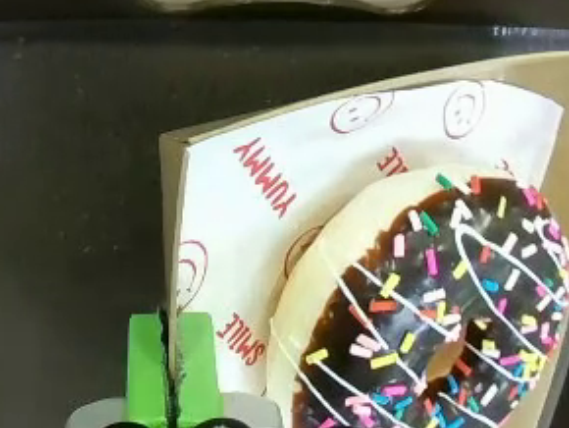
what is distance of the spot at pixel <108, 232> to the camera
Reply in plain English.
The depth is 8.2 inches.

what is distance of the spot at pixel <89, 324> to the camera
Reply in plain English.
Roughly 8.6 inches.

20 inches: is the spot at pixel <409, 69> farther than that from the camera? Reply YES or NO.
NO.

